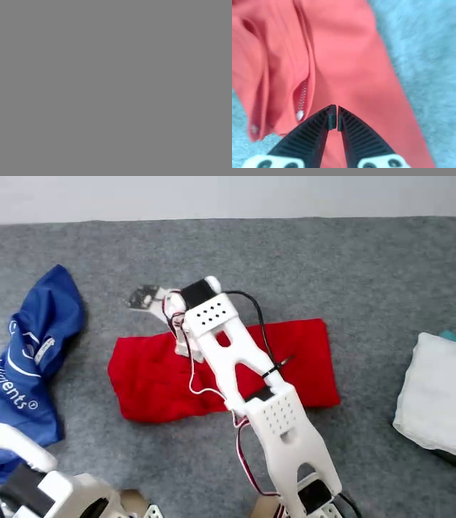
At what distance from the camera does pixel (371, 131) appear?
Along the camera's viewing axis, pixel (371, 131) is 0.100 metres out.
In terms of distance from the camera, does pixel (450, 148) exceed pixel (319, 114)? (yes/no)
Yes.
What's the distance from my viewpoint to pixel (393, 162)?
The image puts pixel (393, 162) at a depth of 0.075 metres.
How far does pixel (450, 148) sit from pixel (341, 119)?
The distance separating pixel (341, 119) and pixel (450, 148) is roughly 0.162 metres.
Compute the depth of pixel (341, 119) in camera coordinates.
The camera is separated from pixel (341, 119) by 0.116 metres.
